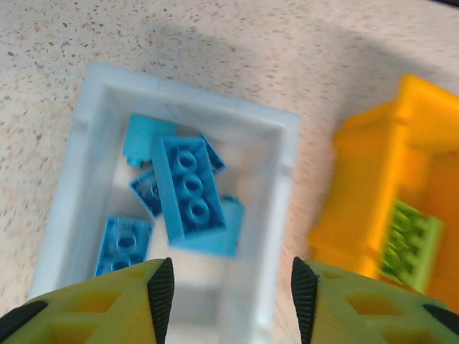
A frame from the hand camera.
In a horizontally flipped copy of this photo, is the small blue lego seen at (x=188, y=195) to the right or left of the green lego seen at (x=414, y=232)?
right

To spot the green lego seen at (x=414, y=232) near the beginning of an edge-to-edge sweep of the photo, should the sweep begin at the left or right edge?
right

